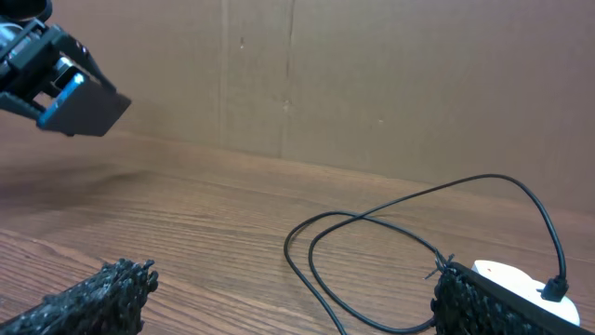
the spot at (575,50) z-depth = 473 millimeters
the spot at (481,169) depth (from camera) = 572 millimeters
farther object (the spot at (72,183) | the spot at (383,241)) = the spot at (72,183)
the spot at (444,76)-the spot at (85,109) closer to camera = the spot at (85,109)
